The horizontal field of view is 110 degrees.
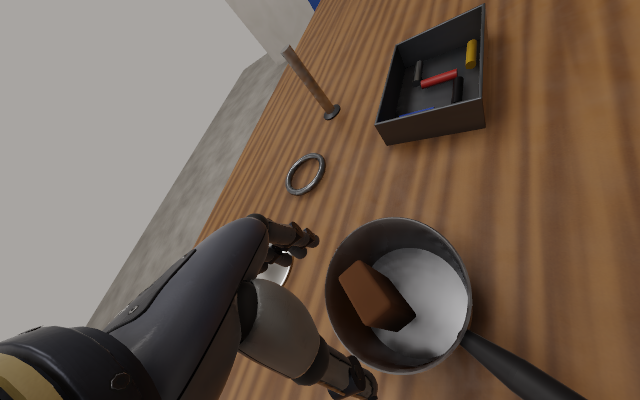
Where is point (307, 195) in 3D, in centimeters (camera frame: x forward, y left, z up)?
(50.7, 2.8, 1.0)

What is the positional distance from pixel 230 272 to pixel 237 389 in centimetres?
41.5

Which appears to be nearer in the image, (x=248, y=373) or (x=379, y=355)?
(x=379, y=355)

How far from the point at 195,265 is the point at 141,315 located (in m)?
0.02

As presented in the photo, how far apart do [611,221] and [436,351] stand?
214 mm

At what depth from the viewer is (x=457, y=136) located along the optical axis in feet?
1.18

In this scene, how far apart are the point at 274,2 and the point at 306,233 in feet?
12.91

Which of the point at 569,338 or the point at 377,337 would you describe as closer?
the point at 569,338

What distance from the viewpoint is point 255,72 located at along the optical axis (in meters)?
4.61

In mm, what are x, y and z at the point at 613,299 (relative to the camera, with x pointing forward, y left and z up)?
(196, -256, -87)

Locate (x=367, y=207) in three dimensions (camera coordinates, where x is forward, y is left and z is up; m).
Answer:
(0.395, -0.083, -0.013)

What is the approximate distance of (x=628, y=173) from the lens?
22.8 cm

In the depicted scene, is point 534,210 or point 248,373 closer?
point 534,210

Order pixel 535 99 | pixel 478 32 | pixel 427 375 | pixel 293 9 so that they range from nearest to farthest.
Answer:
pixel 427 375
pixel 535 99
pixel 478 32
pixel 293 9

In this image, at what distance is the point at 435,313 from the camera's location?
26.2cm

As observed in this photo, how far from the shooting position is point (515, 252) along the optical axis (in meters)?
0.25

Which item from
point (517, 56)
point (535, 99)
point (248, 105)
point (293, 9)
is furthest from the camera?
point (248, 105)

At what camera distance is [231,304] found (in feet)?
0.27

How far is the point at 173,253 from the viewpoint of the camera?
2735 millimetres

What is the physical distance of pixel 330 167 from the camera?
0.51m

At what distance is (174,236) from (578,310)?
3.53 meters

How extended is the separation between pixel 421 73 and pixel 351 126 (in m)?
0.17

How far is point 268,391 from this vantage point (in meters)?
0.34
